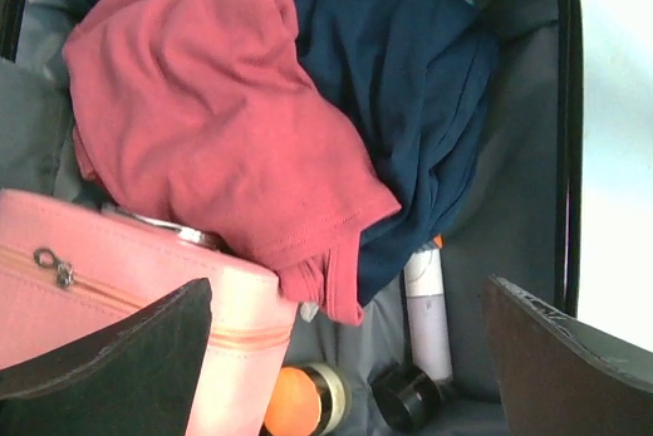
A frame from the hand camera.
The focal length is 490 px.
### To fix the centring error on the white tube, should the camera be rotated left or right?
Right

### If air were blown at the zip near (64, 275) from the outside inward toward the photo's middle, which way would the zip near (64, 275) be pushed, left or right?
Right

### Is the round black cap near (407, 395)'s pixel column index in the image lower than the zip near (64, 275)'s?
No

